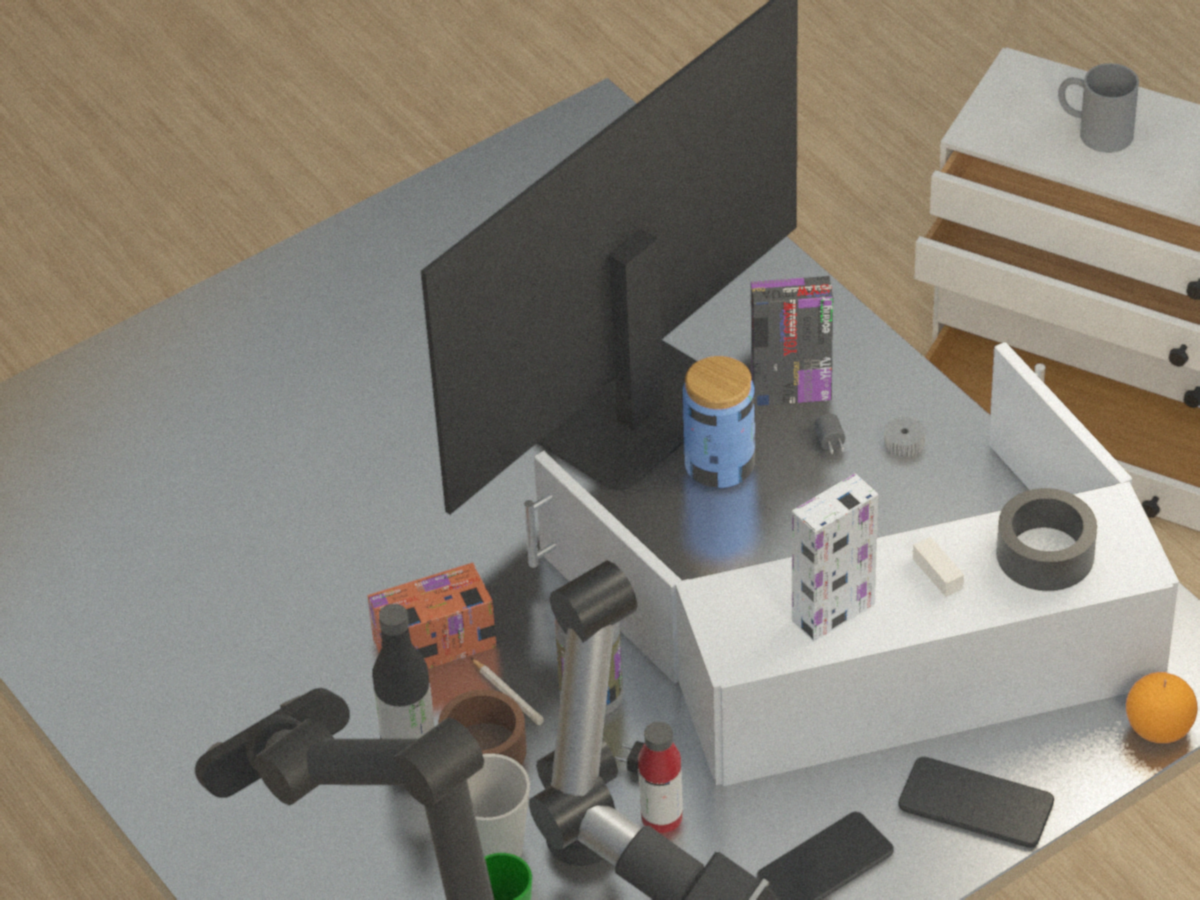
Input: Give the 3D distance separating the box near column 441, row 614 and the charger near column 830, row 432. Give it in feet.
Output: 1.8
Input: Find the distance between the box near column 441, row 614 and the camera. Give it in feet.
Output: 12.9
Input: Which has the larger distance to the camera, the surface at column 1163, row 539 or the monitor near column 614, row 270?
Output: surface at column 1163, row 539
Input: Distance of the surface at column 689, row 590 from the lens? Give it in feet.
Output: 12.6
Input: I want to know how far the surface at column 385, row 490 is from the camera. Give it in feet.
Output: 13.7
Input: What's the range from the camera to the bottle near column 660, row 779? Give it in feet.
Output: 12.3
